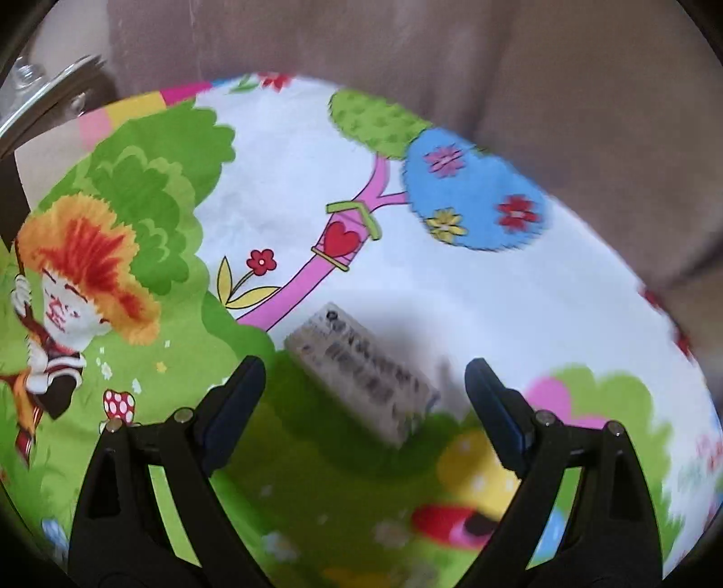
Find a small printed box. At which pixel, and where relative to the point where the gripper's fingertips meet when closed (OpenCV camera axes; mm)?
(361, 375), offset (-2, 9, -3)

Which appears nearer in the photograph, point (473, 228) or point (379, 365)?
point (379, 365)

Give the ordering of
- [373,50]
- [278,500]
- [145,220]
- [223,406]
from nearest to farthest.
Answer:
[223,406], [278,500], [145,220], [373,50]

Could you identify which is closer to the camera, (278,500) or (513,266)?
(278,500)

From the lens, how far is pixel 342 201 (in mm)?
179

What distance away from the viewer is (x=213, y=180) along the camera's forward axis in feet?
0.48

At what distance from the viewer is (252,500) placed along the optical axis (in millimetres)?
101

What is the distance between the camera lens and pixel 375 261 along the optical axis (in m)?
0.17

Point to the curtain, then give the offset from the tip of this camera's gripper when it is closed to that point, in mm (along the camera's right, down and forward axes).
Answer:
(542, 91), offset (93, -135, -33)

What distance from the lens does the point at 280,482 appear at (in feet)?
0.36

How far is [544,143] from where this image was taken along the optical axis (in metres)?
0.12

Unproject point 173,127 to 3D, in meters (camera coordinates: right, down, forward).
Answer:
(-0.128, -0.104, 0.131)

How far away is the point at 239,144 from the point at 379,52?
0.13m

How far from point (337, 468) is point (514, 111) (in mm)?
219

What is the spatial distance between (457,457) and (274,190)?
19.7 centimetres

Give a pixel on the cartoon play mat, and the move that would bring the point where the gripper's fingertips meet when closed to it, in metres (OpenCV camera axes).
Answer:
(280, 457), offset (-0.043, 0.055, -0.013)

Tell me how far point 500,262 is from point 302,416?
0.14 meters

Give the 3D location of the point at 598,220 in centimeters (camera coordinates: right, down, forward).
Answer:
(13.7, -3.7, 11.8)

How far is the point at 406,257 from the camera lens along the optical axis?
17.0 cm

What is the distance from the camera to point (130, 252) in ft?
0.41
